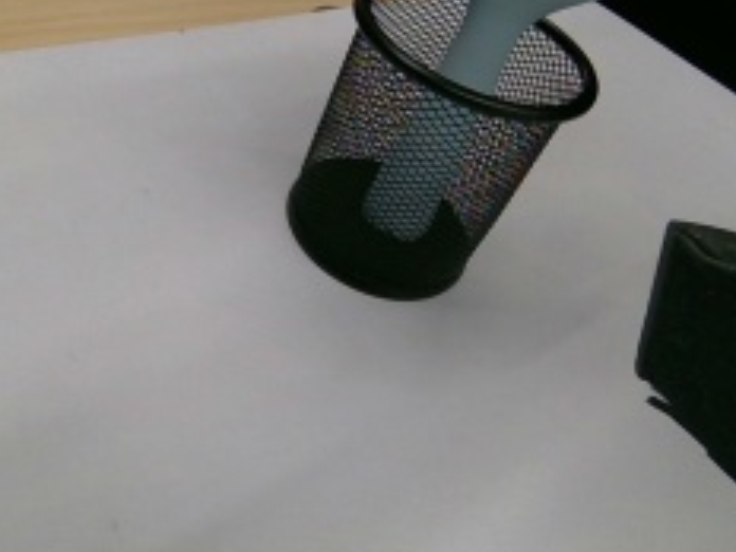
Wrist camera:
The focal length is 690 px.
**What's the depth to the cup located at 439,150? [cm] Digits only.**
23.3

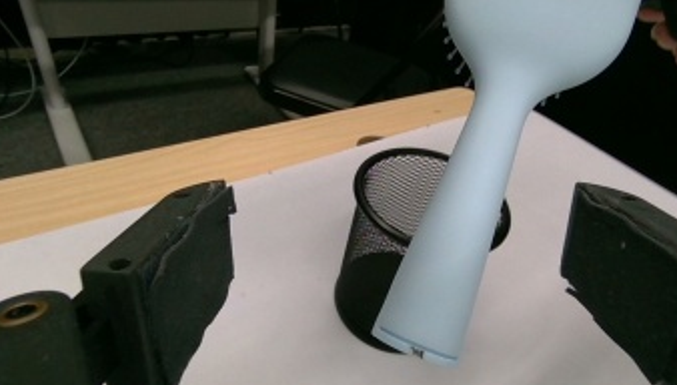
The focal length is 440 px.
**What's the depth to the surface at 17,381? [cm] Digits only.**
5.3

